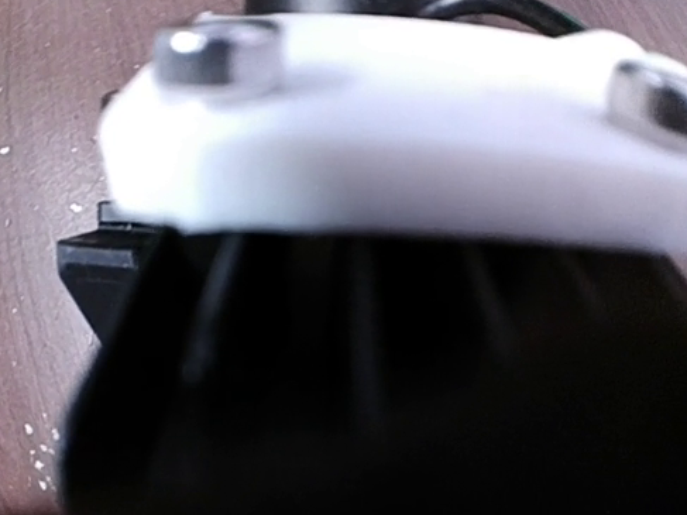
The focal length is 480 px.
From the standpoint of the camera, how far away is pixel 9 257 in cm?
15.9

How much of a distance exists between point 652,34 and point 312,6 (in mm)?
176

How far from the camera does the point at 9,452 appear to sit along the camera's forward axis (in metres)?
0.148

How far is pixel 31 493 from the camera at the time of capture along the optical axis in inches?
5.76

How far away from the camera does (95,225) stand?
15.9 centimetres

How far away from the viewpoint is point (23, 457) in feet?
0.486

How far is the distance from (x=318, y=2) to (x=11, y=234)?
15.5cm

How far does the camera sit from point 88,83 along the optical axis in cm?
16.7

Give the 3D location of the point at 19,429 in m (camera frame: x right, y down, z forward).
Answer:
(-0.128, 0.067, 0.150)

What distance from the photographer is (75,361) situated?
0.502ft

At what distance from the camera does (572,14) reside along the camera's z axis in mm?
169

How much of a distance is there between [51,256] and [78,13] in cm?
11.0

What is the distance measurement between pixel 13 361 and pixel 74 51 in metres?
0.131

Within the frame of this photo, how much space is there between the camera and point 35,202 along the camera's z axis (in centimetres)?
16.1

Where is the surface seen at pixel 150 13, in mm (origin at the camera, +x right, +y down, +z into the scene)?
(-79, -103, 171)

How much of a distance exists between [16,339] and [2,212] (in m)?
0.053

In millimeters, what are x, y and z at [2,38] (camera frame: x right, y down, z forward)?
(-163, -107, 173)

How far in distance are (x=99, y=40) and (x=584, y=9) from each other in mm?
206
